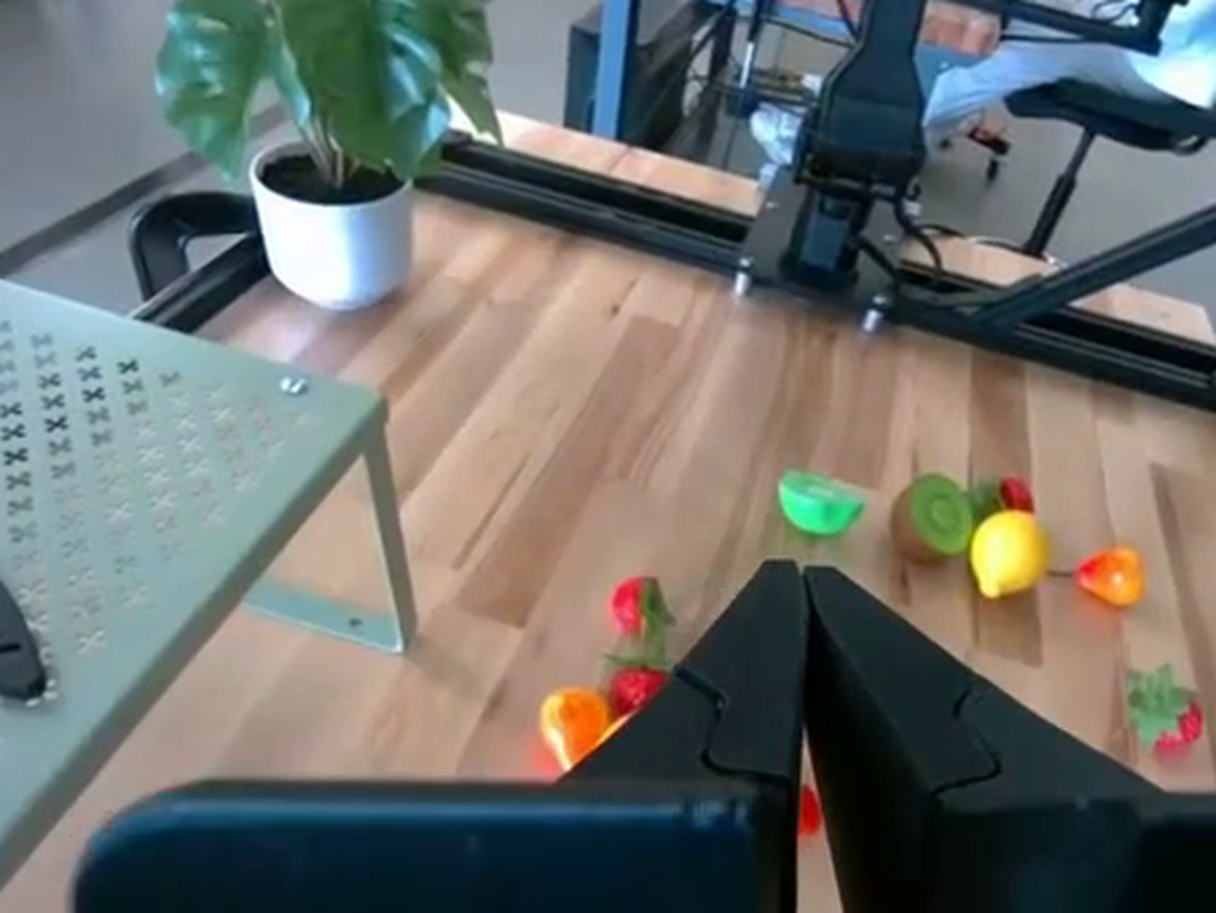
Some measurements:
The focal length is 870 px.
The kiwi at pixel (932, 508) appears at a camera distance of 49.2 centimeters.
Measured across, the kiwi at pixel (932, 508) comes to 4.6 centimeters.
